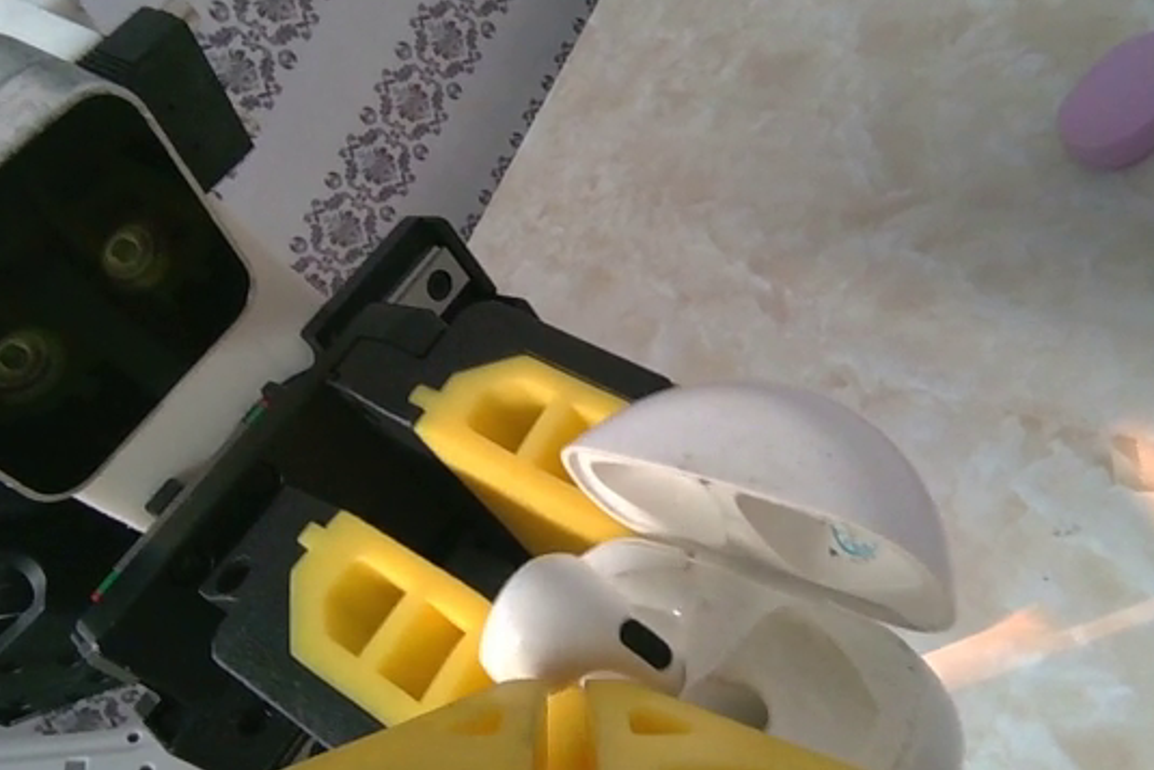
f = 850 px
What length does the case lid at pixel 764,475 have?
Options: 20 millimeters | 38 millimeters | 11 millimeters | 6 millimeters
=> 38 millimeters
which is deeper the earbud at pixel 557,626 or the small lilac oval pebble at pixel 1137,93
Options: the small lilac oval pebble | the earbud
=> the small lilac oval pebble
What's the depth to the case lid at pixel 764,475?
Options: 27 millimeters | 82 millimeters | 47 millimeters
=> 82 millimeters
